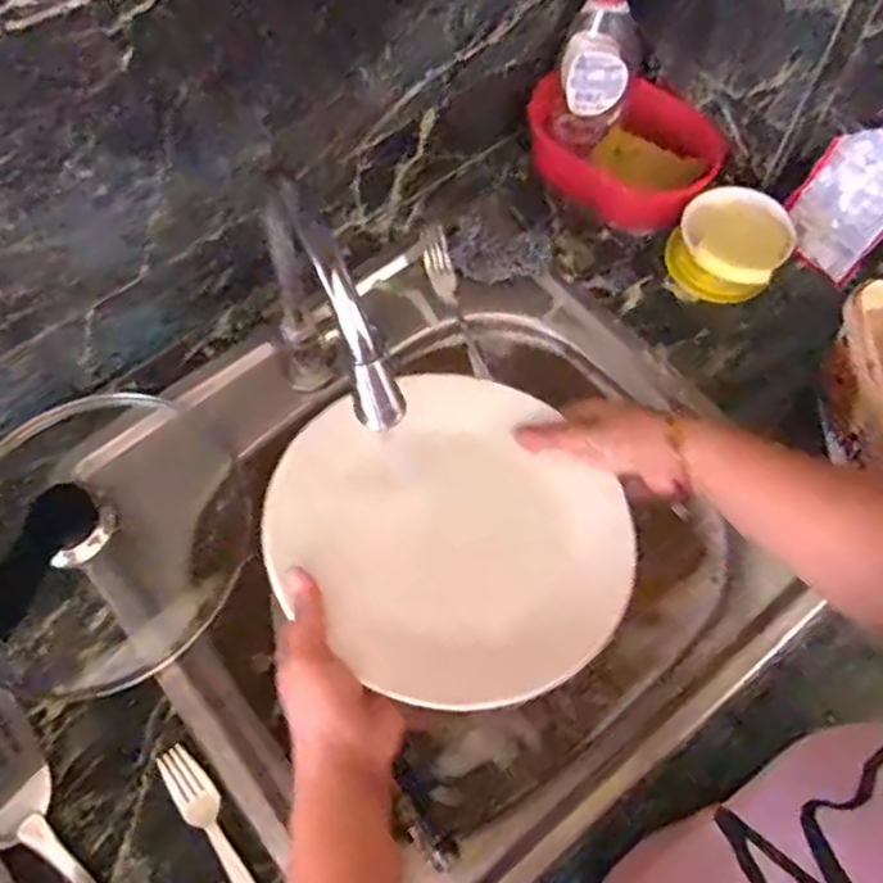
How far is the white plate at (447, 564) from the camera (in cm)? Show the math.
Edge pixels: (260, 543), (637, 543)
Real size ≈ 27.0 cm
Size in the image = 637 - 260 = 377 px
Focal length ≈ 790 px
Distance = focal length * real size / size in the image = 790 * 27.0 / 377 = 56.6 cm
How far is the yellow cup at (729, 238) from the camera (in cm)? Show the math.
Edge pixels: (664, 247), (795, 246)
Real size ≈ 11.7 cm
Size in the image = sqrt((795 - 664)^2 + (247 - 246)^2) = 131 px
Distance = focal length * real size / size in the image = 790 * 11.7 / 131 = 70.6 cm
